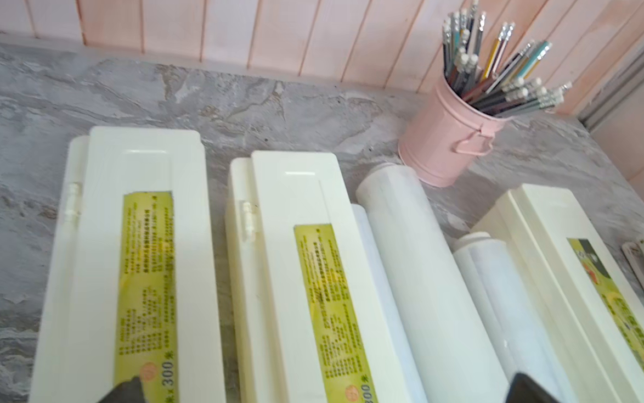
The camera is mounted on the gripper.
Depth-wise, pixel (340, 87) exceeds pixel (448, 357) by 24.2 cm.
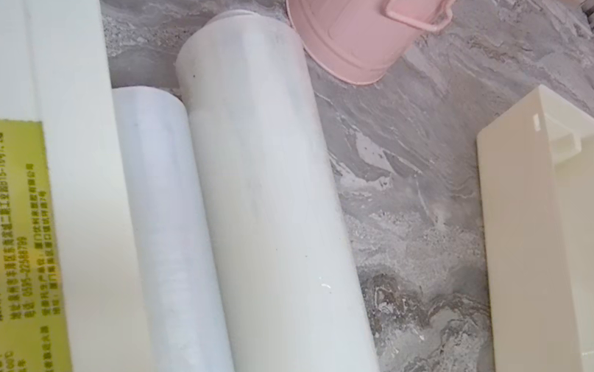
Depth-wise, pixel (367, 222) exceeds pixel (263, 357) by 12.2 cm.
